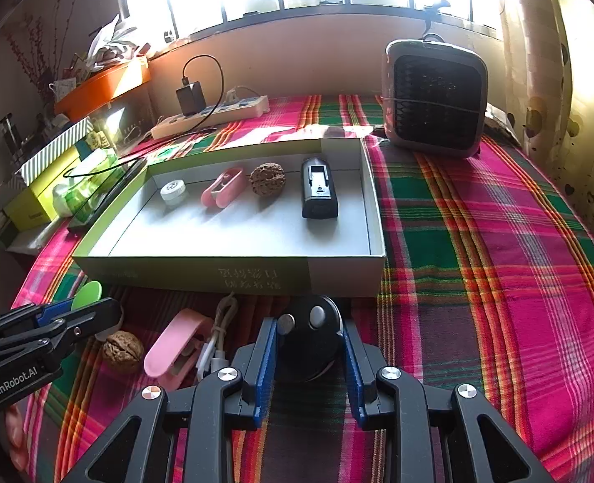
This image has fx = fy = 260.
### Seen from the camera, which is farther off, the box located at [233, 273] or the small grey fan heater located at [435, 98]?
The small grey fan heater

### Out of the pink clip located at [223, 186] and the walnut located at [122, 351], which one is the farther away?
The pink clip

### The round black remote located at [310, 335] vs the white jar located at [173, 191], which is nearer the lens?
The round black remote

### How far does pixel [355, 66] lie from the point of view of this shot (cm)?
45.5 centimetres

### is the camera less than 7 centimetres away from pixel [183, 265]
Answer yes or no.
No

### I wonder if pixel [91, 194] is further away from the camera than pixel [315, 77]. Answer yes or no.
No

